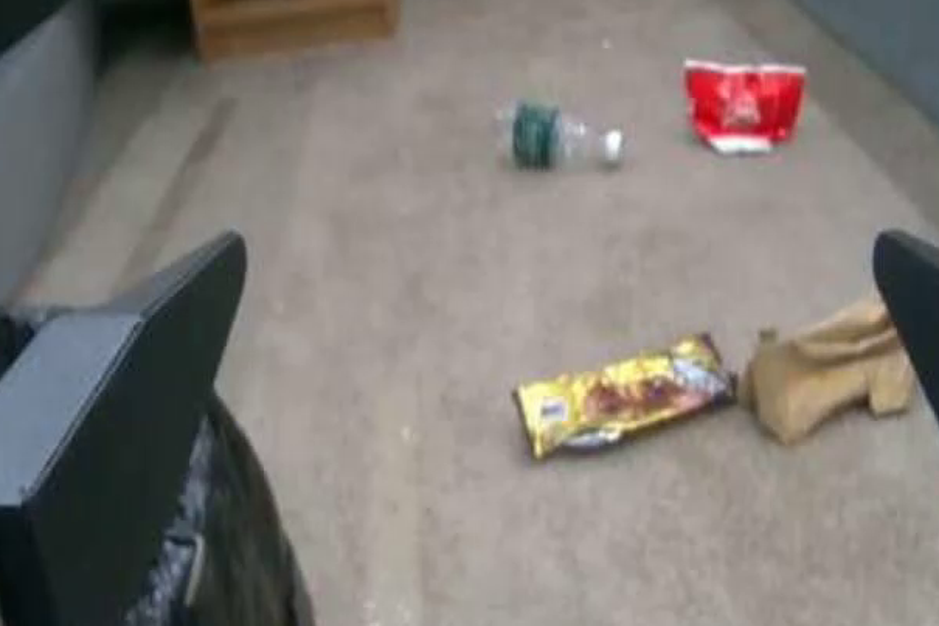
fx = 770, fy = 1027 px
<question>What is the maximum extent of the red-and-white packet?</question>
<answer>approx. 14.6 cm</answer>
